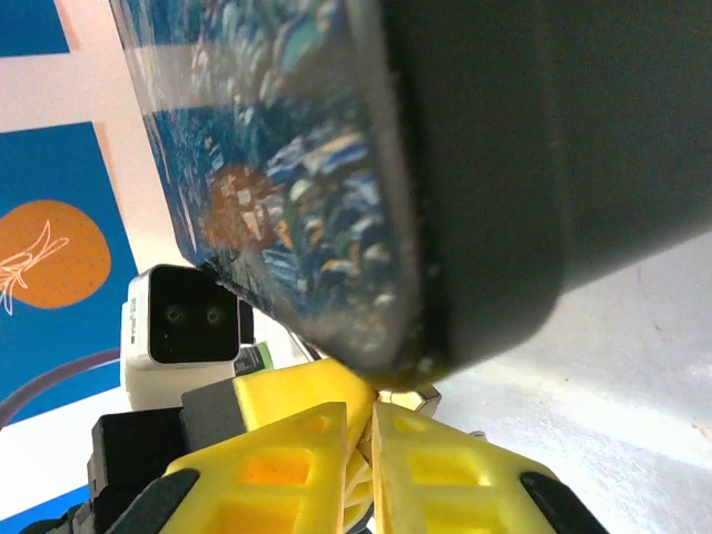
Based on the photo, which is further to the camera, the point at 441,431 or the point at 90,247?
the point at 90,247

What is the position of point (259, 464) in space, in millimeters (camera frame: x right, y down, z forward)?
(-15, 33, 72)

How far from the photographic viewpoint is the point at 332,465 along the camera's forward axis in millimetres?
66

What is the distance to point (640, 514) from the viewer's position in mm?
122

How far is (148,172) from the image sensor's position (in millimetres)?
722

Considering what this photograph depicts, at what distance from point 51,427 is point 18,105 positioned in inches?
19.06

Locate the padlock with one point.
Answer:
(411,395)

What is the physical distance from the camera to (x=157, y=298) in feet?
0.570

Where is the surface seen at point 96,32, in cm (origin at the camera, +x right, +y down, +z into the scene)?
(-41.6, -37.7, 70.0)

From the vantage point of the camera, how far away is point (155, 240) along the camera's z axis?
72.0 centimetres

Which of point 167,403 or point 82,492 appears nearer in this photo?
point 167,403

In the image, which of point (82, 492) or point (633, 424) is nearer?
point (633, 424)

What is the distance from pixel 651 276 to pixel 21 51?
86.3cm

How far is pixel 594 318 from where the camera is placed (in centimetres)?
11.8

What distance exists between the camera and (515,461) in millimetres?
67

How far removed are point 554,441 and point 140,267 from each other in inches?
27.59

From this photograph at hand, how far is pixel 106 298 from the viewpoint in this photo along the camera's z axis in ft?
2.245

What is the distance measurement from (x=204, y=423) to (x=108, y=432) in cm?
3.5
